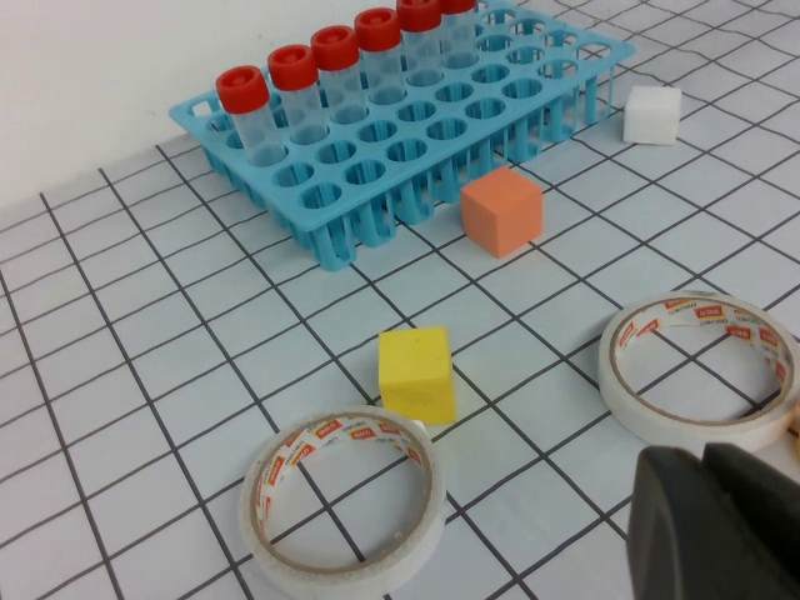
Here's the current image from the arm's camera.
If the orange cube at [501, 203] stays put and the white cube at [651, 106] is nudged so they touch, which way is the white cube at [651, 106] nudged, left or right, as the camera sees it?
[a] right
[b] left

[b]

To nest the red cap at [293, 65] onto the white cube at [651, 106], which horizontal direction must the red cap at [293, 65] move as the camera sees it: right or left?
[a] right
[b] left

[a]

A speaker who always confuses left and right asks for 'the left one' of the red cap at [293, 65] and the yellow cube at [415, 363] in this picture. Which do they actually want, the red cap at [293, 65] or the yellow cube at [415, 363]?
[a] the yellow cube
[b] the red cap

[a]

